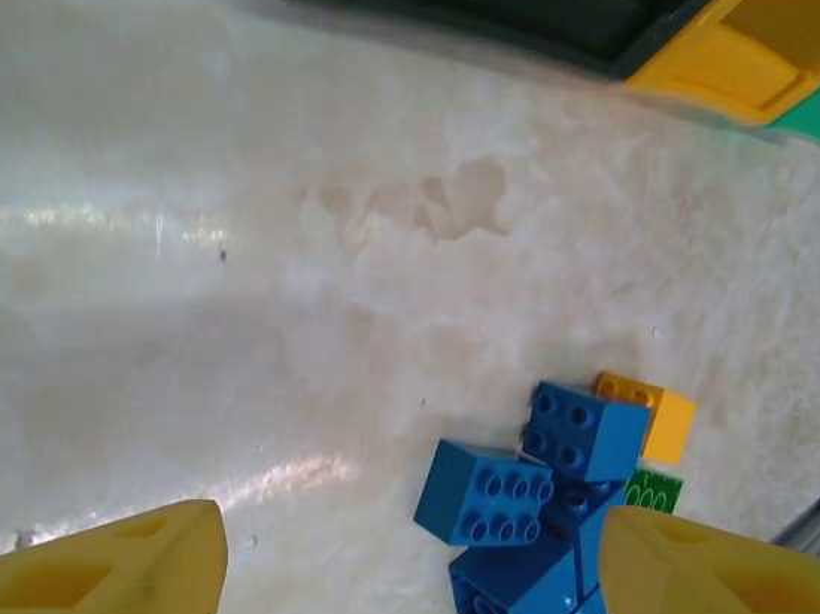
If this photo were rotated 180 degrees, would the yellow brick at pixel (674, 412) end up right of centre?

no

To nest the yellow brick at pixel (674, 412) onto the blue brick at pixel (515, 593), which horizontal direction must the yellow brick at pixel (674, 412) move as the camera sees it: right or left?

left

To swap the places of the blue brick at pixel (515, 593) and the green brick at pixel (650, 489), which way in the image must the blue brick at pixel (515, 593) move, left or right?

right

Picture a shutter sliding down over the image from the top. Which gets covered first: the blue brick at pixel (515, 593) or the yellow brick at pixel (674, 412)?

the yellow brick

